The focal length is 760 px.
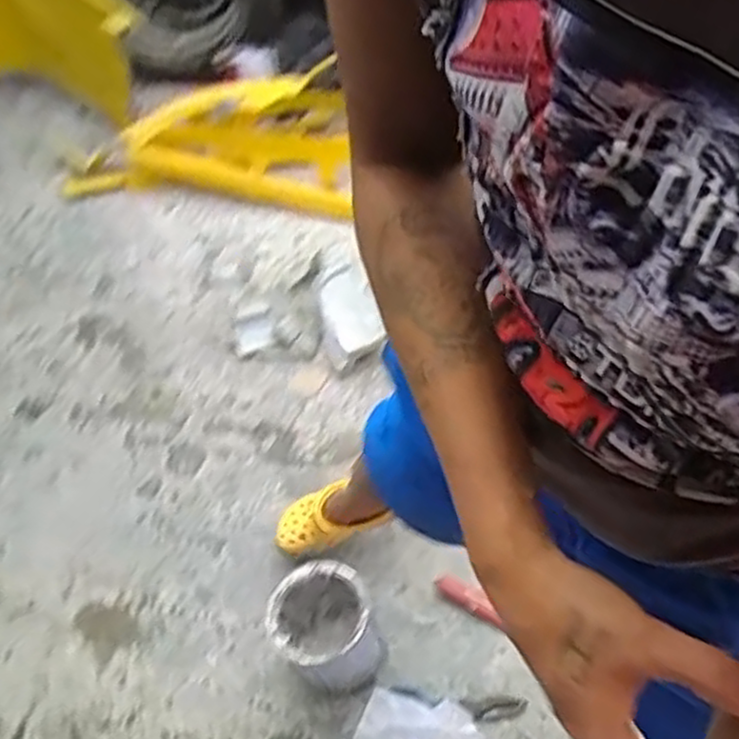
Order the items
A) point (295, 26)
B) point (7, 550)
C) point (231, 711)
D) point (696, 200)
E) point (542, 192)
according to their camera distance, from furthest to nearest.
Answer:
point (295, 26), point (7, 550), point (231, 711), point (542, 192), point (696, 200)

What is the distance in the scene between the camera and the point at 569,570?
328mm

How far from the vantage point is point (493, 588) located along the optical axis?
340 mm

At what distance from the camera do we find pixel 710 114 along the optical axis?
0.194m

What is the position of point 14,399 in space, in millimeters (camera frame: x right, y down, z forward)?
(-756, 71, 1726)

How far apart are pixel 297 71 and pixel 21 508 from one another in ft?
4.364

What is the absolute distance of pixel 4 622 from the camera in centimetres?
142.4

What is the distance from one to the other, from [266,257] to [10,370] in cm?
63.4

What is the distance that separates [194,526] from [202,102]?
3.950 feet

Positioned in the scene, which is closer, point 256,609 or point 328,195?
point 256,609

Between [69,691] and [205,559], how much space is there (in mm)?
314

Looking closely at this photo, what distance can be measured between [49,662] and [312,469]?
0.585m

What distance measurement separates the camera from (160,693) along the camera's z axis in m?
1.333

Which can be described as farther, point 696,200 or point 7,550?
point 7,550

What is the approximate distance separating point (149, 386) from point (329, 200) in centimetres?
70.9

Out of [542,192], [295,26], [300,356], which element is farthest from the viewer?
[295,26]

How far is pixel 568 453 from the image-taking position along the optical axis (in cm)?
39.3

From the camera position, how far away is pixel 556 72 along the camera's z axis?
0.210 m

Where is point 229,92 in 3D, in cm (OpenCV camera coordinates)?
(-36.5, -73.4, 215.7)

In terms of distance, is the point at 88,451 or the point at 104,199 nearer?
the point at 88,451

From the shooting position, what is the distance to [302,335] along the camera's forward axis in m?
1.785

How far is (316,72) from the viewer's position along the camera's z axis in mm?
2141

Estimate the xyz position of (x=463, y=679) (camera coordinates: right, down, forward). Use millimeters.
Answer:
(164, 539, 1263)
